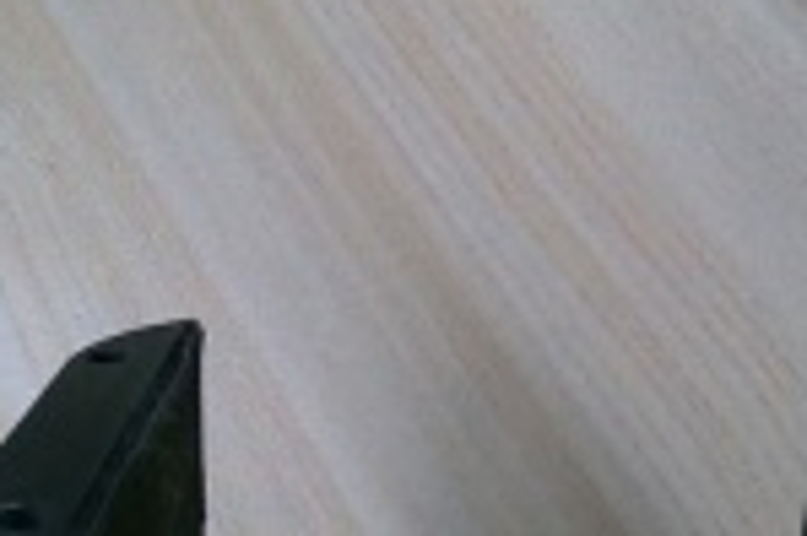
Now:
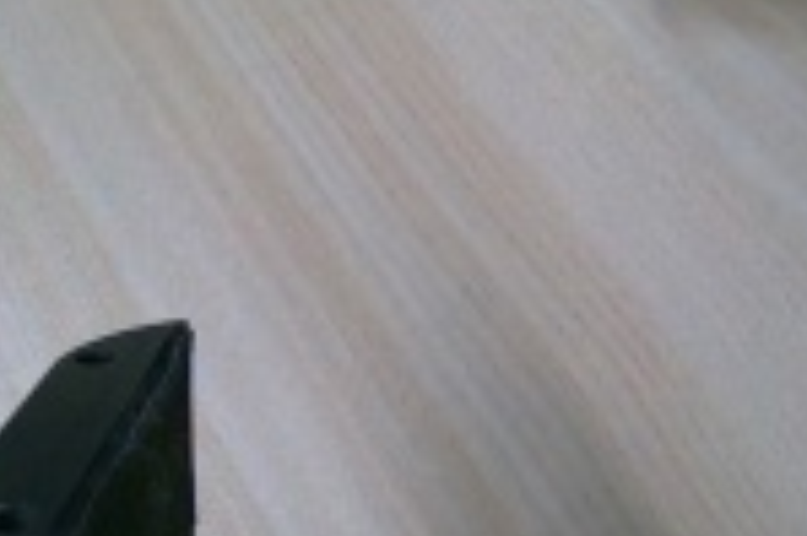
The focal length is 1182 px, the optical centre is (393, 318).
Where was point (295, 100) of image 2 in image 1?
[392, 79]
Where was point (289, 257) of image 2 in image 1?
[388, 252]
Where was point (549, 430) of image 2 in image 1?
[677, 449]
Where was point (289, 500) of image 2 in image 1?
[391, 518]
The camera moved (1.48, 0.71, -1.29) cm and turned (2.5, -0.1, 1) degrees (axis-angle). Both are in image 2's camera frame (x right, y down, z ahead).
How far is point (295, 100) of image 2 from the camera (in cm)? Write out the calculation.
Same point in image 1: (392, 79)
Lens distortion: small
Without the rotation = (392, 79) rotated by (-2.5, 0.1, -1) degrees = (390, 132)
Shift in x = 390 − 295 = 95 px
Pixels from centre = 390 − 393 = -3 px
Depth = (focal length × move right − pixels from centre × move ahead) / shift = (1182 × 1.48 − (-3) × (-1.29)) / 95 = (1749.36 − 3.87) / 95 = 1745.49 / 95 = 18.4 cm
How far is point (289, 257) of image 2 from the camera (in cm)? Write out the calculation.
Same point in image 1: (388, 252)
Lens distortion: small
Without the rotation = (388, 252) rotated by (-2.5, 0.1, -1) degrees = (389, 304)
Shift in x = 389 − 289 = 100 px
Pixels from centre = 389 − 393 = -4 px
Depth = (focal length × move right − pixels from centre × move ahead) / shift = (1182 × 1.48 − (-4) × (-1.29)) / 100 = (1749.36 − 5.16) / 100 = 1744.2 / 100 = 17.4 cm
